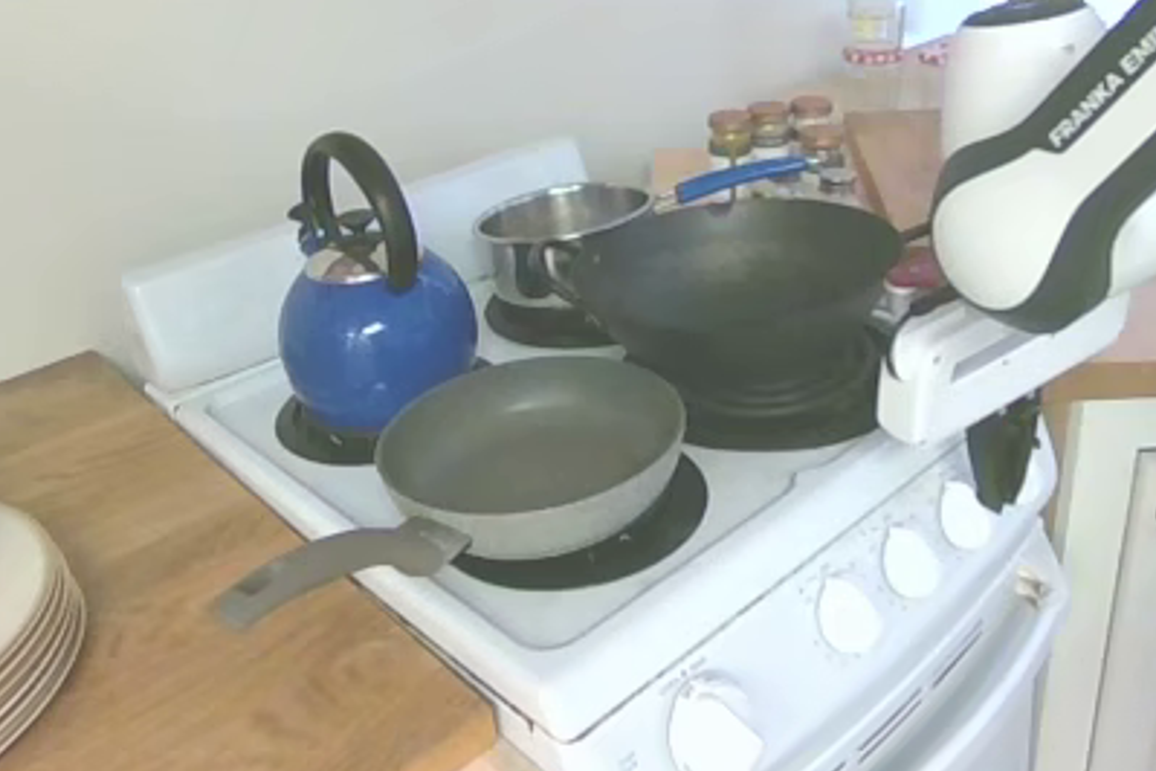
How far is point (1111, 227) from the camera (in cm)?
50.0
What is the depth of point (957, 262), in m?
0.56
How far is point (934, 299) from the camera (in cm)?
67.6
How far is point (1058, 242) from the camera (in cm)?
51.2
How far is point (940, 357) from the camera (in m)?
0.67
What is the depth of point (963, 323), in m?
0.68
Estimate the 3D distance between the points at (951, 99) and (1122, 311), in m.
0.22
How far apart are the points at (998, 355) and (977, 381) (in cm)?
2.2
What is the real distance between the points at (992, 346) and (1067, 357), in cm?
7.7
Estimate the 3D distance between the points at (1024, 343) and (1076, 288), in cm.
20.1
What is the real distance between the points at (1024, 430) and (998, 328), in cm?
10.4
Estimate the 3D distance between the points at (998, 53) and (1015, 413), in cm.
25.5
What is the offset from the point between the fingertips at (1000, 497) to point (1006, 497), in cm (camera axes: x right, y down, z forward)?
-0.2, -0.4, -1.6
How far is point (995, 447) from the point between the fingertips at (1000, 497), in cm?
5.8
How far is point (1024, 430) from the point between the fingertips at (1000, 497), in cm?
6.0
